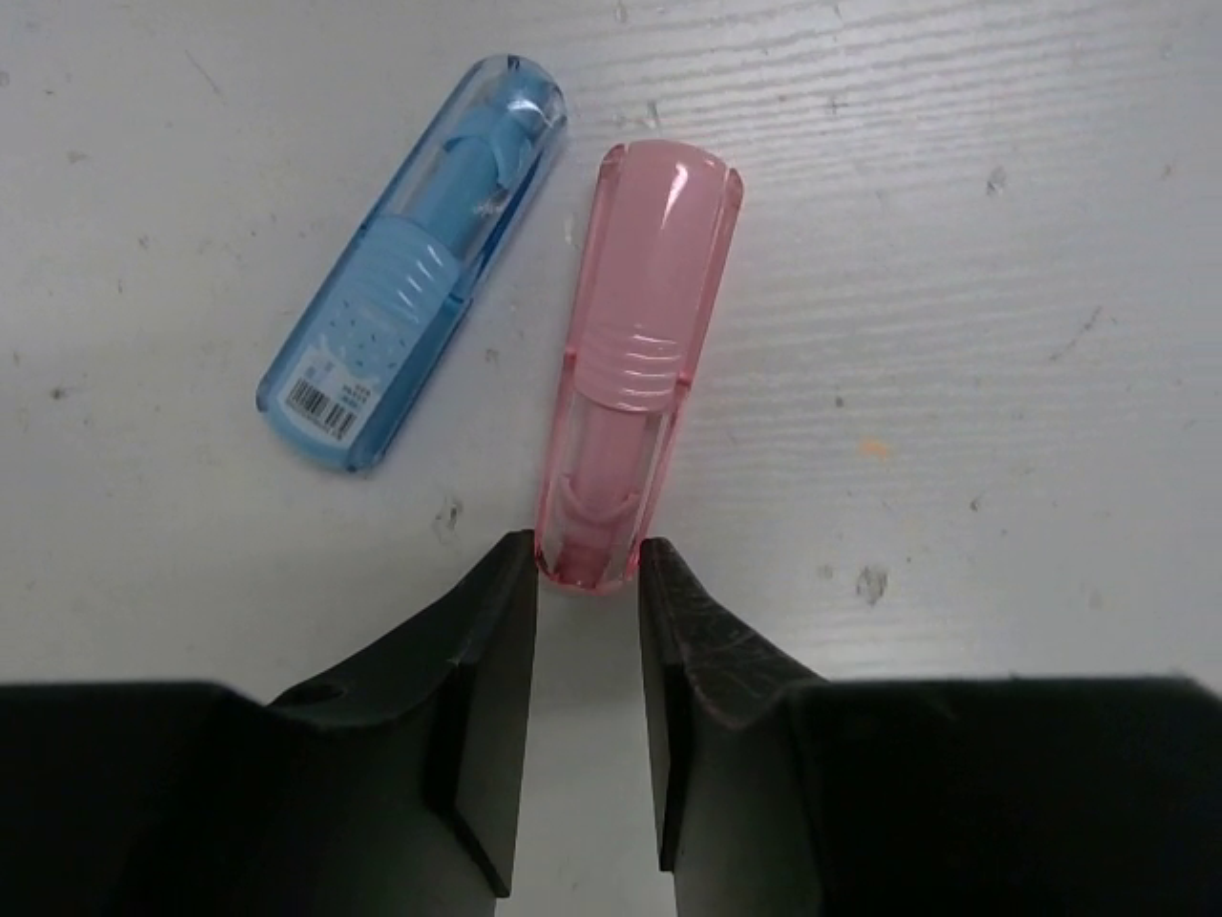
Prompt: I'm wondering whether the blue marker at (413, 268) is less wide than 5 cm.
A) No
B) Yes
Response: B)

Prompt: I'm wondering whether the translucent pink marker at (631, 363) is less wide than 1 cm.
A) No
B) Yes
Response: A)

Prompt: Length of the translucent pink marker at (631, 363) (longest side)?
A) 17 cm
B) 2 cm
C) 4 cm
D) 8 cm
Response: D)

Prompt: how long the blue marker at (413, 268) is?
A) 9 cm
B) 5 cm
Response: A)

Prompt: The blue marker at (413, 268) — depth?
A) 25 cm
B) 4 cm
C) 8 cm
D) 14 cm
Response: D)

